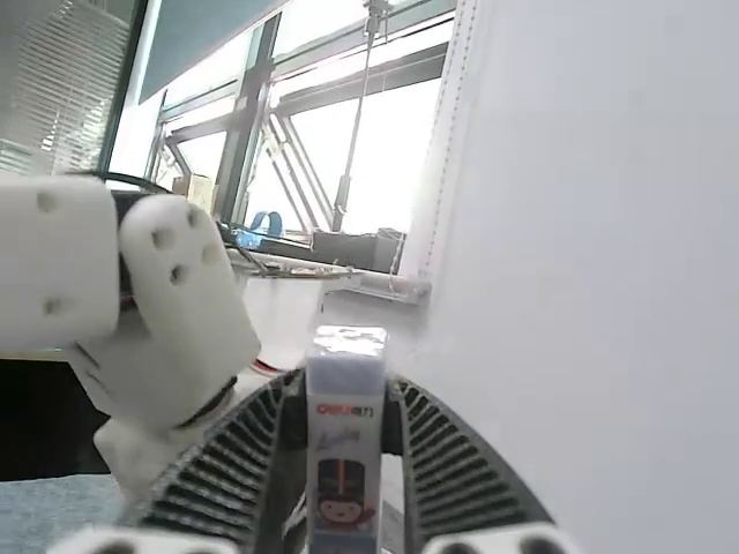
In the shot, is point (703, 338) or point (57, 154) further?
point (57, 154)

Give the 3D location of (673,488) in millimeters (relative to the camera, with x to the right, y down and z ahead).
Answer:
(226, 163, 402)

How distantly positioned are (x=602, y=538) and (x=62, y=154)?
249.7 centimetres

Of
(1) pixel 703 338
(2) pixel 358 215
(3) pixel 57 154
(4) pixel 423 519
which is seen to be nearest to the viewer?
(4) pixel 423 519

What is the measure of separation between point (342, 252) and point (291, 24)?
2.652ft

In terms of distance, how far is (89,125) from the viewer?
7.492 feet

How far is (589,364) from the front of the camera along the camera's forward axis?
0.467 metres

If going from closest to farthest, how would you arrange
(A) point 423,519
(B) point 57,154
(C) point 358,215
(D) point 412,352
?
(A) point 423,519 < (D) point 412,352 < (C) point 358,215 < (B) point 57,154

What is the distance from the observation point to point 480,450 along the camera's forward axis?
9.6cm

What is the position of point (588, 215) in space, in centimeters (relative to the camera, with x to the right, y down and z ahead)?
(19.7, -5.9, 49.5)

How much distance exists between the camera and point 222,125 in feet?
5.017

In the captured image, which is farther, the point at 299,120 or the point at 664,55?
the point at 299,120

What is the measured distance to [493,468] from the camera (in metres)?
0.091

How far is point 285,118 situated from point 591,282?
3.171ft

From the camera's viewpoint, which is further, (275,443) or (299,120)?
(299,120)

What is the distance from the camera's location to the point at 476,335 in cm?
56.2

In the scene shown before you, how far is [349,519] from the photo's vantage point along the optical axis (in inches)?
4.95

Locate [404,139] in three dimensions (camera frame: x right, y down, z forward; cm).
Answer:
(4.2, -23.8, 89.5)

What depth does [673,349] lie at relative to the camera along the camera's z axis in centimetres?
42.0

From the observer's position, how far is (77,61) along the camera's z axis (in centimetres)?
224.2

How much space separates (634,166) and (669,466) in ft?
0.840

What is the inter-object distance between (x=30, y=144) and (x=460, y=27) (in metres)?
2.198

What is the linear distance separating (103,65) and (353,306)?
7.214 feet
